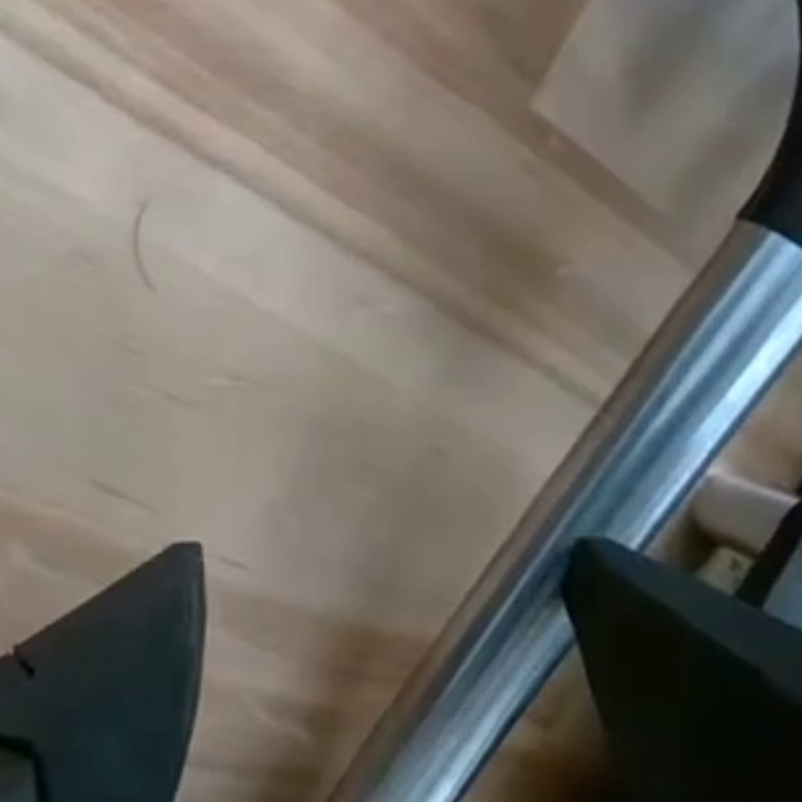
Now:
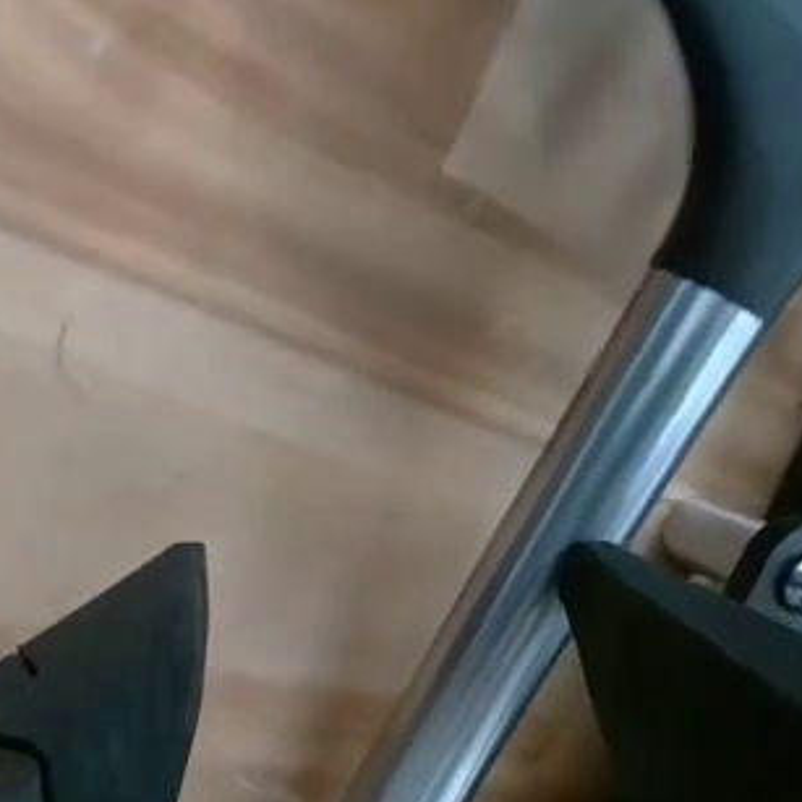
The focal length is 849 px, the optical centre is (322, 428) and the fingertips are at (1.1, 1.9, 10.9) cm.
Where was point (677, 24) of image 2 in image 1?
out of view
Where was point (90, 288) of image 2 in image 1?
[173, 169]
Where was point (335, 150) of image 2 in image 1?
[434, 67]
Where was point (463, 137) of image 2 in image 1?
[553, 77]
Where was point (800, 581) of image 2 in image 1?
out of view
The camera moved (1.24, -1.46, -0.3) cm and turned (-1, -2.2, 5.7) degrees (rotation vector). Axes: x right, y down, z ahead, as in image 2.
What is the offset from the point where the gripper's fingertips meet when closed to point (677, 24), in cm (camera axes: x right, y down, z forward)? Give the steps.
Same point in image 1: out of view, so can't triangulate
Depth by eye ≈ 10.4 cm
Right of the camera = (x - centre x) * depth / focal length = (677 - 322) * 10.4 / 849 = 4.3 cm
Down from the camera = (y - centre y) * depth / focal length = (24 - 428) * 10.4 / 849 = -4.9 cm
From the fingertips = (right, down, depth) - fingertips = (4.3, -4.9, 10.4) - (1.1, 1.9, 10.9) = (3.2, -6.8, -0.5) cm
If I closed now, would that point be between the fingertips? no
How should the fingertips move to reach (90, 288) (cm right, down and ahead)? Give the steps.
Same point in image 1: (173, 169)
Lens distortion: small
With the camera's turn undone = (173, 169) rotated by (1, 2.2, -5.7) degrees = (180, 169)
Parallax in y = 169 - 288 = -119 px
Pixels from centre = 169 - 428 = -259 px
Depth = (focal length * move down - pixels from centre * move ahead) / parallax = (849 * (-1.46) - (-259) * (-0.3)) / (-119) = (-1239.54 - 77.7) / (-119) = -1317.24 / (-119) = 11.1 cm
Right of the camera = (x - centre x) * depth / focal length = (90 - 322) * 11.1 / 849 = -3.0 cm
Down from the camera = (y - centre y) * depth / focal length = (288 - 428) * 11.1 / 849 = -1.8 cm
From the fingertips = (right, down, depth) - fingertips = (-3.0, -1.8, 11.1) - (1.1, 1.9, 10.9) = (-4.1, -3.7, 0.2) cm
If I closed now, would that point be between the fingertips? no
